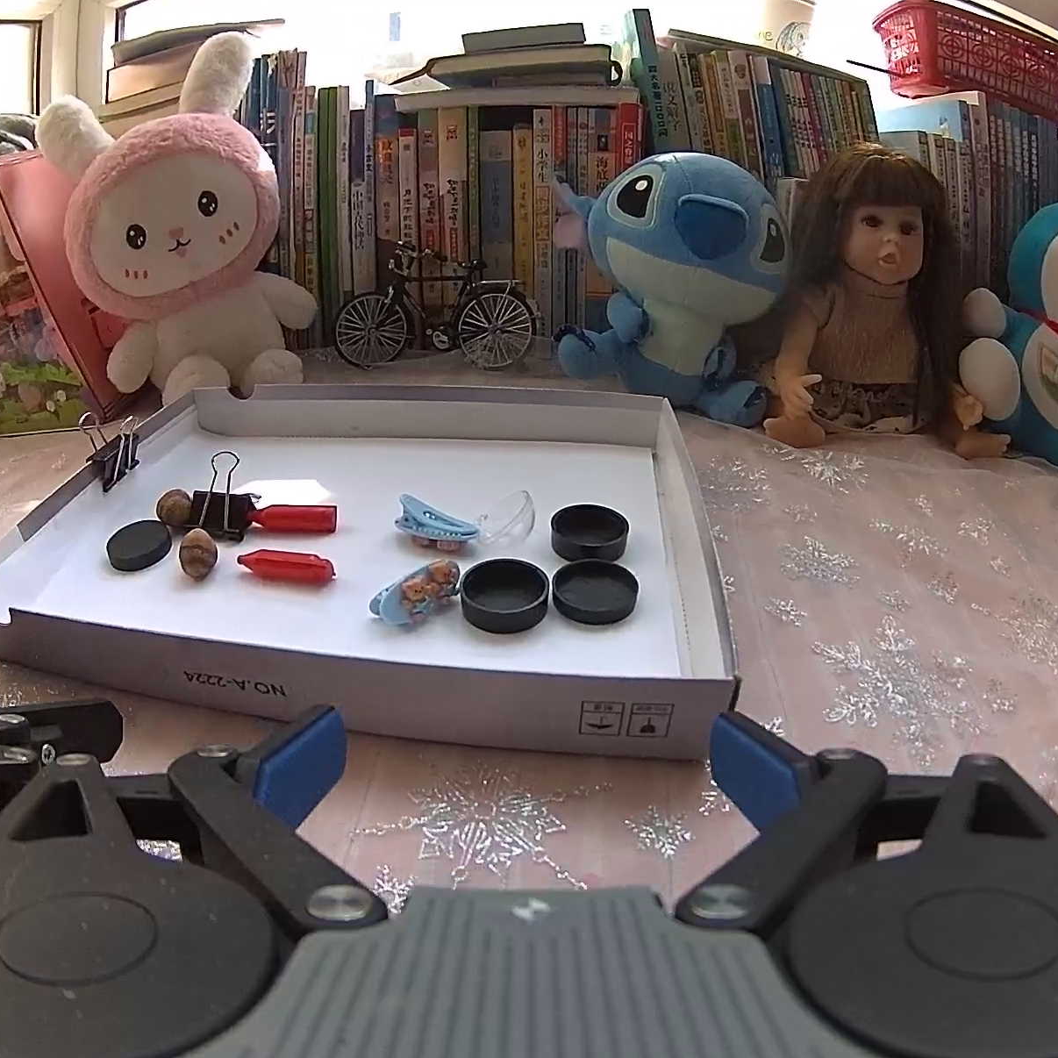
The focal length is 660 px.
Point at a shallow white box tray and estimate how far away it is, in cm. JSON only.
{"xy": [32, 587], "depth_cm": 23.4}
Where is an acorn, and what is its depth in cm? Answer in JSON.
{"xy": [197, 555], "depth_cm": 25.5}
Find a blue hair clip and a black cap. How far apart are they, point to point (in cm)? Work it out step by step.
Blue hair clip: at (426, 587), depth ≈ 23.8 cm
Black cap: at (139, 543), depth ≈ 26.7 cm
Offset across the image ≈ 14.7 cm
Depth offset = 26.7 - 23.8 = 2.9 cm
Straight-line distance = √(offset across the image² + depth offset²) = √(14.7² + 2.9²) = 15.0 cm
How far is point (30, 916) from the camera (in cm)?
4.3
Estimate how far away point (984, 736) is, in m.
0.19
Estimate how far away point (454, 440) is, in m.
0.37
